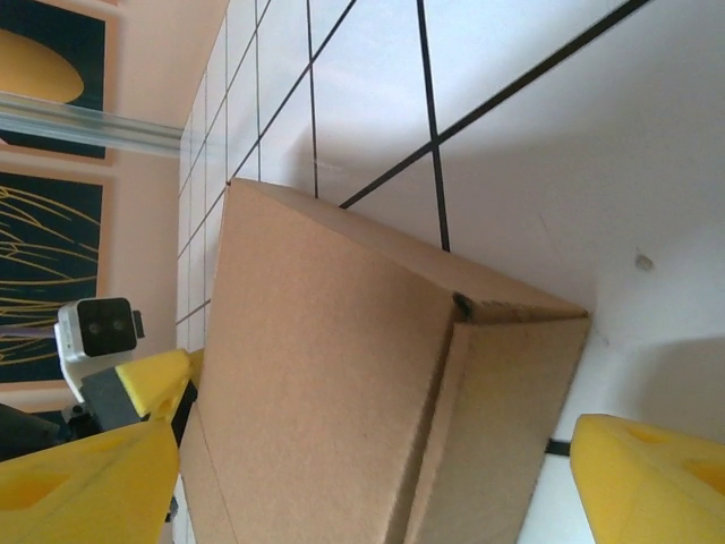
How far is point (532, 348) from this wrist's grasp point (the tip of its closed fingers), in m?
0.039

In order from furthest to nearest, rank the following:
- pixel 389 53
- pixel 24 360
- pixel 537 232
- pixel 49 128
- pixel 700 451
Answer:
pixel 49 128
pixel 24 360
pixel 389 53
pixel 537 232
pixel 700 451

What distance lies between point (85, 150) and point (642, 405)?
0.840 metres

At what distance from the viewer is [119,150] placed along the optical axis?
74.6 centimetres

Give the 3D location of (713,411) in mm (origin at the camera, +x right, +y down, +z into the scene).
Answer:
(67, 26, 84)

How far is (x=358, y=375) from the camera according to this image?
118mm

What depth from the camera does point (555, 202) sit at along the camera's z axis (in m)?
0.116

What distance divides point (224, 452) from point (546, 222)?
0.180m

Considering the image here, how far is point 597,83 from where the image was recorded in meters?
0.108

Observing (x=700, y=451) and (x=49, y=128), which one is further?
(x=49, y=128)

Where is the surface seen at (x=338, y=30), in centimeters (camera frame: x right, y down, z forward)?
(-1.3, -13.0, 23.4)

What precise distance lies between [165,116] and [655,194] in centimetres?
77.9

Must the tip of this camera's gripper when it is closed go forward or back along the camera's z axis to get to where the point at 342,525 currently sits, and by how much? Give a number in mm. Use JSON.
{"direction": "forward", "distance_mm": 25}

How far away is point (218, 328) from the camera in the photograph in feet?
0.805

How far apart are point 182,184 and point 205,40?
212 millimetres

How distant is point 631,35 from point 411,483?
0.367 feet

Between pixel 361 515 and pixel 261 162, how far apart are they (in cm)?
28.3

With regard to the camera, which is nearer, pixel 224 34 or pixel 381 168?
pixel 381 168

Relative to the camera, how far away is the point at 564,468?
11.1 centimetres

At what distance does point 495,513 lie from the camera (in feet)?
0.359

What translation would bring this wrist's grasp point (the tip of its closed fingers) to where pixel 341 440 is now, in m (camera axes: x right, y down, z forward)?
(-0.008, 0.011, 0.031)

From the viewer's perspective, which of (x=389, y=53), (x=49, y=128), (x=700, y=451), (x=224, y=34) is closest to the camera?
(x=700, y=451)

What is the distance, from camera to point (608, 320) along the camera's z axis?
0.337 feet

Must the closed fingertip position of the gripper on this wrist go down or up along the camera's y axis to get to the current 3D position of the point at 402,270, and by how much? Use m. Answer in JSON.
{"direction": "up", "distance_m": 0.036}

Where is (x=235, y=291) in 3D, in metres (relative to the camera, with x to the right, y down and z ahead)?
(-0.064, 0.008, 0.224)

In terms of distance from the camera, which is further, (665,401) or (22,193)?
(22,193)

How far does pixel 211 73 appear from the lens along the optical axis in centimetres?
53.0
